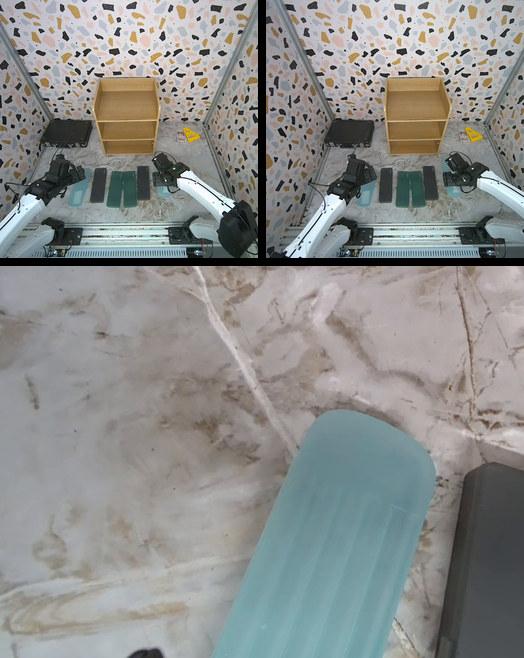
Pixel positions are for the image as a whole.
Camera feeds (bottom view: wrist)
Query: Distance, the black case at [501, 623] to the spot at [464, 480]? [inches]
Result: 2.9 in
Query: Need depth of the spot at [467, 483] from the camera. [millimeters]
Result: 223 mm
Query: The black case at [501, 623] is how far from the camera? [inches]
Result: 7.6 in
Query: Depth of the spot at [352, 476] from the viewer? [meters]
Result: 0.215 m
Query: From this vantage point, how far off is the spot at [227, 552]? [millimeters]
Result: 229 mm
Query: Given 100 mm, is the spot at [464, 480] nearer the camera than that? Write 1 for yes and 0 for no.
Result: 0
